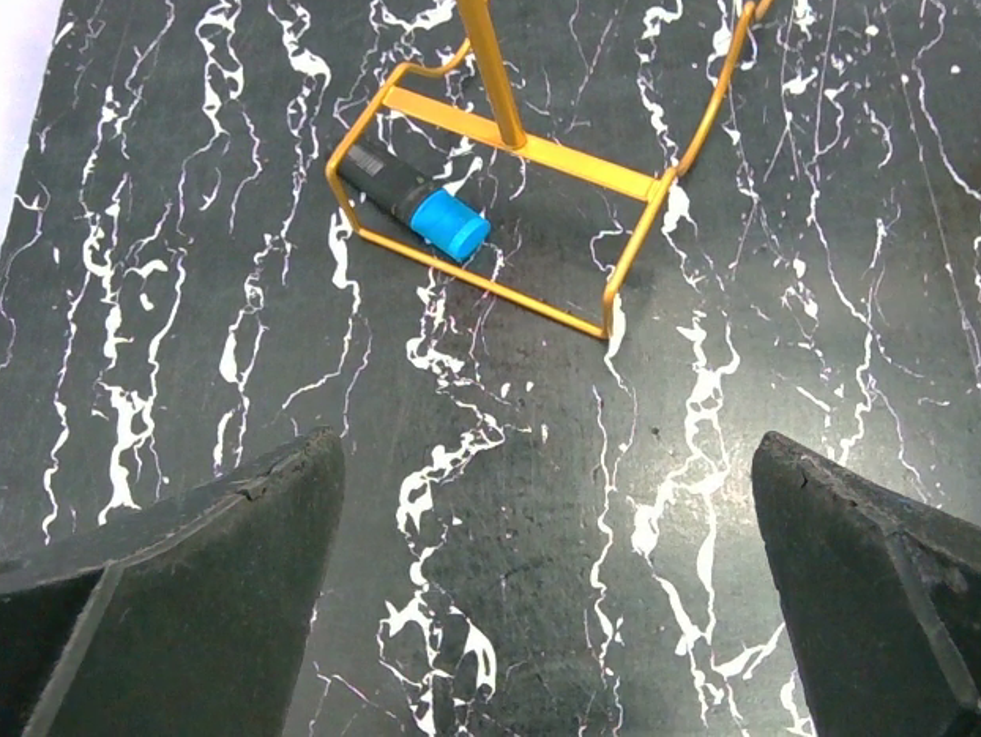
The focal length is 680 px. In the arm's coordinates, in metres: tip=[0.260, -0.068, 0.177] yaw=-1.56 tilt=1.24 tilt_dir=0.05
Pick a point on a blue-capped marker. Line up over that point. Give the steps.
Blue-capped marker: at (376, 172)
Going straight down, the gripper lands at: (588, 535)
Offset right in the image ≈ -0.108 m
Offset up in the image ≈ 0.185 m
Image right, in the arm's axes = (cos(yaw), sin(yaw)) = (cos(-1.56), sin(-1.56)) = (0.011, -1.000)
Image up, in the arm's axes = (-sin(yaw), cos(yaw)) = (1.000, 0.011)
Move = offset right × image right + offset up × image up = -0.108 × (0.011, -1.000) + 0.185 × (1.000, 0.011) = (0.184, 0.110) m
Goal = tip + move = (0.260, -0.068) + (0.184, 0.110) = (0.444, 0.042) m
Length of the move = √(0.184² + 0.110²) = 0.214 m
Lined up before moving (within 0.02 m)? 0.214 ≥ 0.02, so no
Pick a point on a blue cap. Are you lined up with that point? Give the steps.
Blue cap: at (450, 224)
Going straight down, the gripper lands at: (588, 535)
Offset right in the image ≈ -0.065 m
Offset up in the image ≈ 0.151 m
Image right, in the arm's axes = (cos(yaw), sin(yaw)) = (cos(-1.56), sin(-1.56)) = (0.011, -1.000)
Image up, in the arm's axes = (-sin(yaw), cos(yaw)) = (1.000, 0.011)
Move = offset right × image right + offset up × image up = -0.065 × (0.011, -1.000) + 0.151 × (1.000, 0.011) = (0.150, 0.067) m
Goal = tip + move = (0.260, -0.068) + (0.150, 0.067) = (0.410, -0.001) m
Length of the move = √(0.150² + 0.067²) = 0.164 m
Lined up (within 0.02 m)? 0.164 ≥ 0.02, so no
